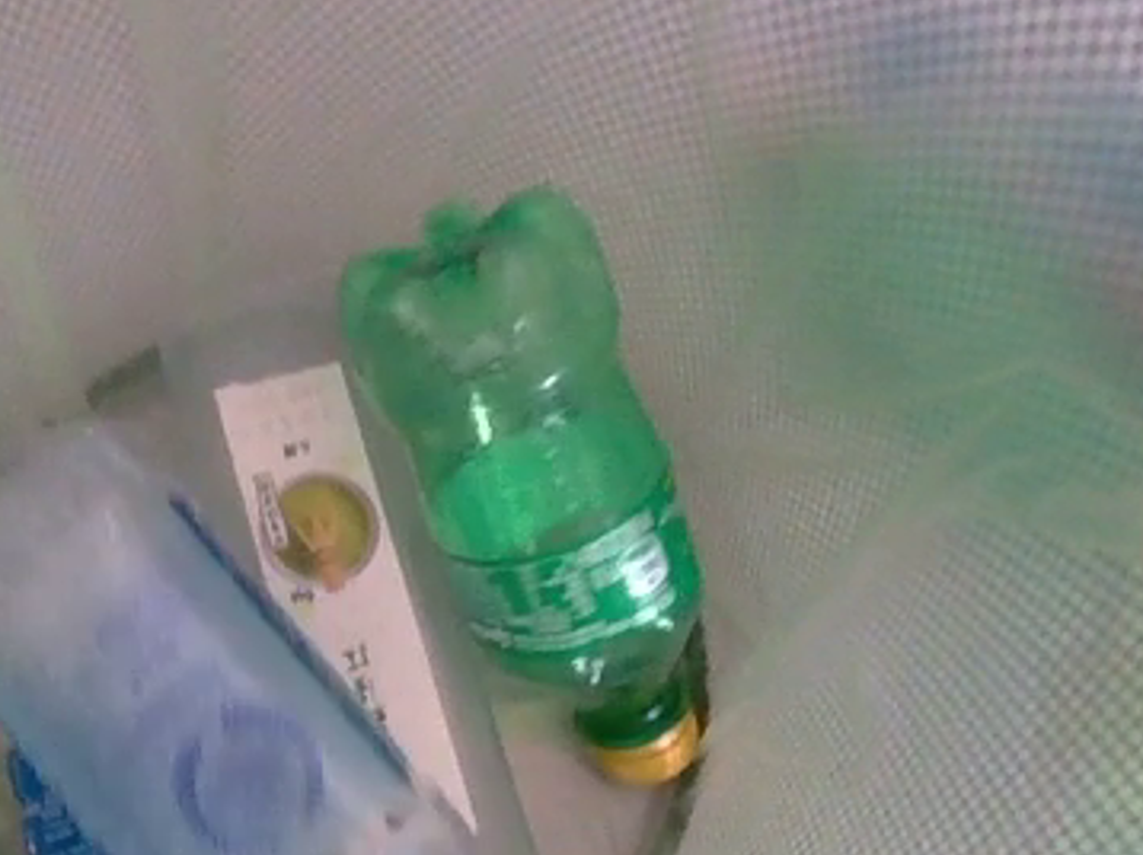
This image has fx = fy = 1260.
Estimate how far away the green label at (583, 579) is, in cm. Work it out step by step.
Actual span: about 5.5 cm
Opposite edges: (469, 624), (687, 540)
Span in pixels = sqrt((687 - 469)^2 + (624 - 540)^2) = 234 px
Distance = focal length * actual span / span in pixels = 1260 * 5.5 / 234 = 29.6 cm
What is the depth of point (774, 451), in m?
0.282
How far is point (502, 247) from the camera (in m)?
0.271
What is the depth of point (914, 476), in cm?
23.7
